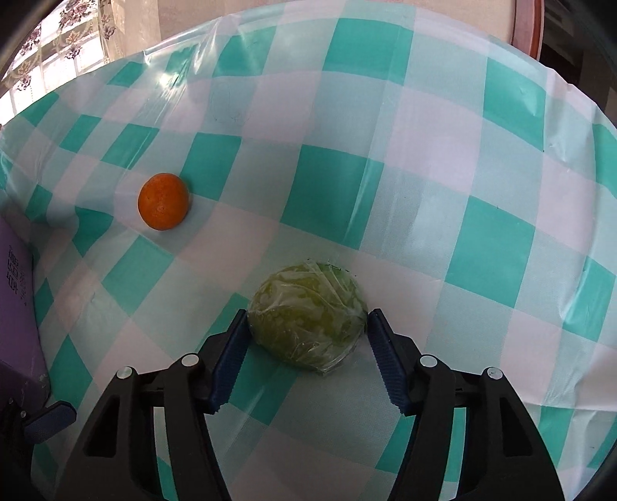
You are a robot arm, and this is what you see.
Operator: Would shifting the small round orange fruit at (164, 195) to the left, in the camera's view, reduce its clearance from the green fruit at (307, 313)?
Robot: No
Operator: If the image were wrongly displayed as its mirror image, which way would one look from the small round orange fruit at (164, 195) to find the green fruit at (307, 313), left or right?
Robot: Left
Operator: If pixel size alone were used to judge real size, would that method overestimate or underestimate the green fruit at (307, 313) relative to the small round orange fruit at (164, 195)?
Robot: Overestimate
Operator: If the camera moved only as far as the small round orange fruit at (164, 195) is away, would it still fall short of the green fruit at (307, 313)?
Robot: No
